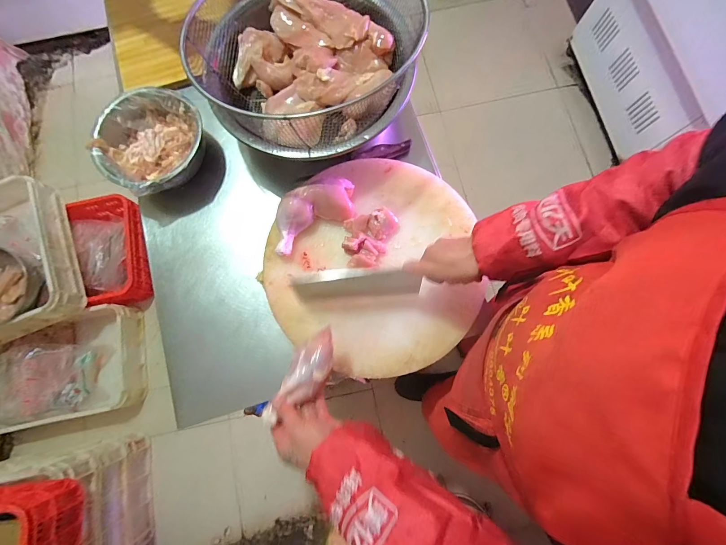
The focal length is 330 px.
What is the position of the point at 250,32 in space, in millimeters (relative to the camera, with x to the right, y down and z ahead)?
(-216, -460, 634)

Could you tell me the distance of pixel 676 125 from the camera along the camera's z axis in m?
1.19

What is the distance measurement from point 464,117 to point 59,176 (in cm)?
201.1

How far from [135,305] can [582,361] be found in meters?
1.61

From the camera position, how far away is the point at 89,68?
1701mm

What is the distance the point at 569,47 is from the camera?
1606 mm

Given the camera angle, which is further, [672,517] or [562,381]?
[562,381]

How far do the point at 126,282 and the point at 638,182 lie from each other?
1.66m

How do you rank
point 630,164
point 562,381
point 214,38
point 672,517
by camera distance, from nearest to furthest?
point 672,517
point 562,381
point 630,164
point 214,38

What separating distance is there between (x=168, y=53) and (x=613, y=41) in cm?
167.1

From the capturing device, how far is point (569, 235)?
1.275 feet

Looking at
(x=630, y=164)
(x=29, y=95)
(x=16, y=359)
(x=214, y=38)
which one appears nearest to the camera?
(x=630, y=164)

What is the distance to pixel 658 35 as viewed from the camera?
115.6 cm

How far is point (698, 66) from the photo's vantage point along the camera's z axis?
1086 mm

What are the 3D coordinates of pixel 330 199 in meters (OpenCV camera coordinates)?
(-0.061, -0.135, 0.609)

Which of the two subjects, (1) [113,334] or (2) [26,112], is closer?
(1) [113,334]

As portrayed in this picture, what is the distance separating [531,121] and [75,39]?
7.709 ft

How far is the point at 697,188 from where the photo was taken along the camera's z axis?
23.7 centimetres

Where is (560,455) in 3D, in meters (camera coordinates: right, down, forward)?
(0.129, 0.120, 0.217)

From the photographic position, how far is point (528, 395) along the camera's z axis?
27.2cm

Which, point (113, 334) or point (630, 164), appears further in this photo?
point (113, 334)

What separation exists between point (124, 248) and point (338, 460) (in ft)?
4.89

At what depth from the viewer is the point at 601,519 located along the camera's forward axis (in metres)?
0.18
